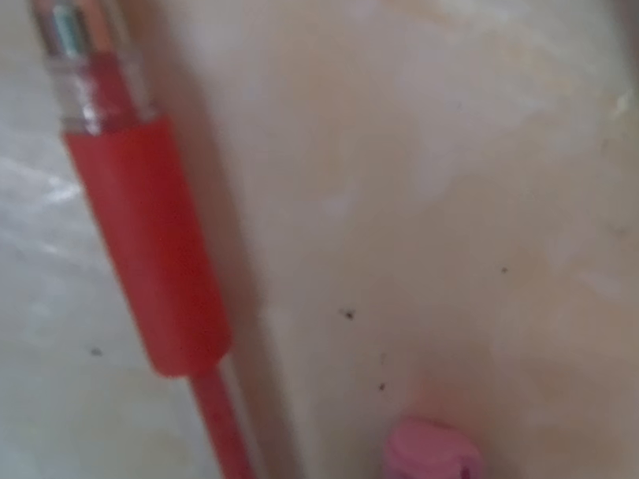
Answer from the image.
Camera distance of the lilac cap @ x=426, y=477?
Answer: That's 8.1cm.
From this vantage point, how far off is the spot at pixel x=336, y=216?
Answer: Somewhere near 7.3cm.
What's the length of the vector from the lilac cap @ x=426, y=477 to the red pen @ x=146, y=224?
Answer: Straight line: 5.3cm.
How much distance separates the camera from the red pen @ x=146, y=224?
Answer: Estimated at 6.7cm.
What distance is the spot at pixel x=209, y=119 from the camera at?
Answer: Roughly 7.0cm.
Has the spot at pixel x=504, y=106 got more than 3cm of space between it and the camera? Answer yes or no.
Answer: Yes
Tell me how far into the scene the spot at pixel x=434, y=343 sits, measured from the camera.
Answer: 8.1cm, roughly.
